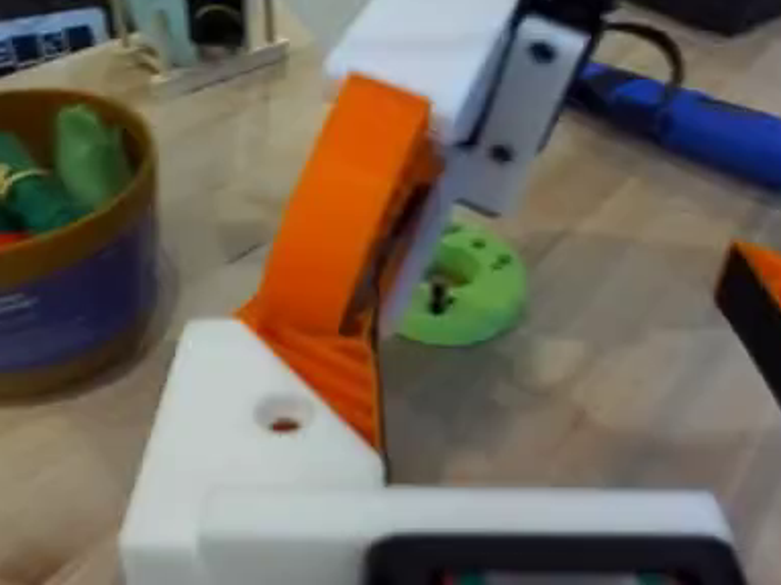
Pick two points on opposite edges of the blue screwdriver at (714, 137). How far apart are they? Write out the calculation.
True size ≈ 4.3 cm
Endpoints: (705, 163), (727, 104)
Apparent size = √((727 - 705)² + (163 - 104)²) = 63 px
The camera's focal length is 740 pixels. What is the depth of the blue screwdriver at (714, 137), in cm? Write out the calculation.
Depth = focal length × true size / apparent size = 740 × 4.3 / 63 = 50.5 cm
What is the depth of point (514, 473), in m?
0.331
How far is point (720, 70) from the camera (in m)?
0.678
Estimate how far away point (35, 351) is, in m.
0.327
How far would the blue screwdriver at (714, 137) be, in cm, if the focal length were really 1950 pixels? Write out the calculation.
Depth = focal length × true size / apparent size = 1950 × 4.3 / 63 = 133.1 cm
